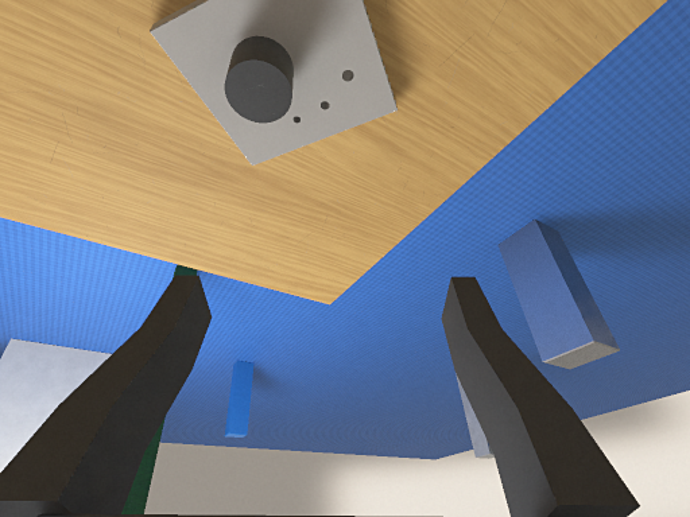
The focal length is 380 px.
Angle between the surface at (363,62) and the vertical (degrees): 90 degrees
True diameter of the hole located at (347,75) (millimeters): 8 millimeters
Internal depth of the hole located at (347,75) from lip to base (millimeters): 4 millimeters
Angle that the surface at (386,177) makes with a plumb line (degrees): 90 degrees
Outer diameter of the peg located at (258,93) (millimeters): 39 millimeters
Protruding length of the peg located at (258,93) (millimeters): 30 millimeters
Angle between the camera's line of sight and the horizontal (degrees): 37 degrees
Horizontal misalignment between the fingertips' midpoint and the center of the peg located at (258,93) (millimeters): 36 millimeters
